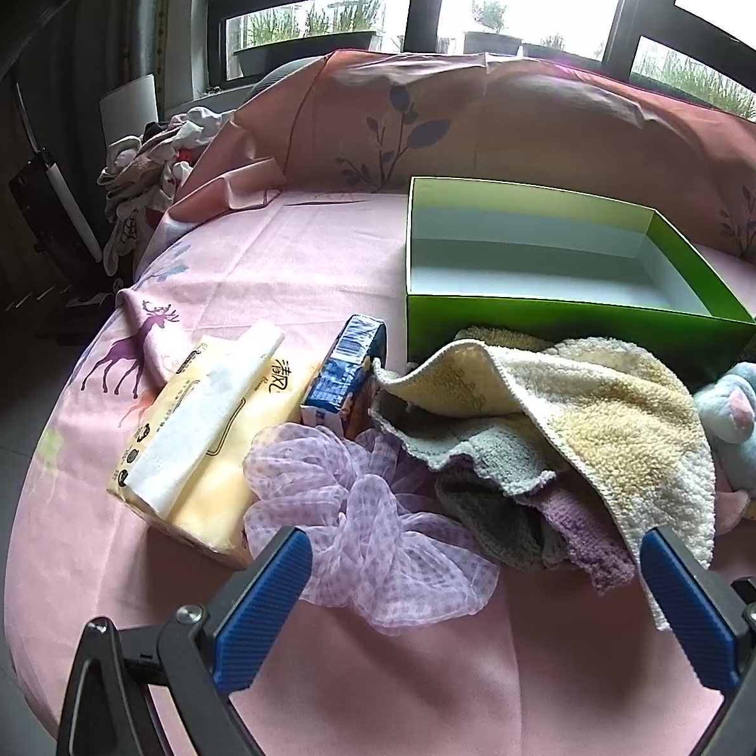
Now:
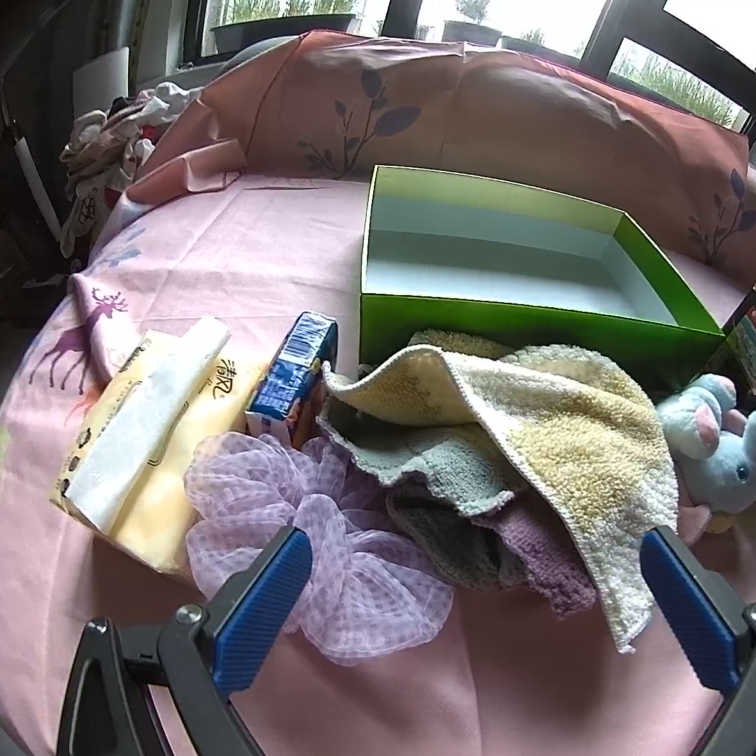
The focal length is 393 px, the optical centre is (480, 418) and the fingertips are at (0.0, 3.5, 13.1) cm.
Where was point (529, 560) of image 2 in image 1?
[570, 536]
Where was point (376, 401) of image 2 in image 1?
[425, 393]
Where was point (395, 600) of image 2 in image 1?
[442, 574]
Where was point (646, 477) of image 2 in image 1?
[682, 459]
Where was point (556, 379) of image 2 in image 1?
[593, 367]
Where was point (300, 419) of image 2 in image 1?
[353, 412]
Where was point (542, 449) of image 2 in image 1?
[581, 432]
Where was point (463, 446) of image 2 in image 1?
[507, 432]
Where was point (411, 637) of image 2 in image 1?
[457, 608]
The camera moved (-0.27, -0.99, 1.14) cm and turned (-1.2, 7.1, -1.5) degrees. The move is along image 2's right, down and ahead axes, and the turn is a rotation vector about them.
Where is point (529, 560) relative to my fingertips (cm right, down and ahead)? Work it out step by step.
Same point in image 1: (570, 536)
Lens distortion: small
Corrected for the turn = (570, 536) rotated by (1.2, -7.1, 1.5) degrees = (517, 526)
Disparity in y = 526 - 560 = -34 px
Pixels from centre = 526 - 418 = 108 px
Depth = (focal length * move down - pixels from centre * move ahead) / disparity = (393 * (-0.99) - 108 * 1.14) / (-34) = (-389.07 - 123.12) / (-34) = -512.19 / (-34) = 15.1 cm
Right of the camera ≈ 2.0 cm
Down from the camera ≈ 5.7 cm
From the fingertips = (right, down, depth) - fingertips = (2.0, 5.7, 15.1) - (0.0, 3.5, 13.1) = (2.0, 2.2, 2.0) cm
Between the fingers? no
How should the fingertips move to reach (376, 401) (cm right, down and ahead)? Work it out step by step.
Same point in image 1: (425, 393)
Lens distortion: small
Corrected for the turn = (425, 393) rotated by (1.2, -7.1, 1.5) degrees = (375, 382)
Disparity in y = 382 - 401 = -19 px
Pixels from centre = 382 - 418 = -36 px
Depth = (focal length * move down - pixels from centre * move ahead) / disparity = (393 * (-0.99) - (-36) * 1.14) / (-19) = (-389.07 - (-41.04)) / (-19) = -348.03 / (-19) = 18.3 cm
Right of the camera ≈ -5.0 cm
Down from the camera ≈ -0.8 cm
From the fingertips = (right, down, depth) - fingertips = (-5.0, -0.8, 18.3) - (0.0, 3.5, 13.1) = (-5.0, -4.3, 5.2) cm
Between the fingers? no
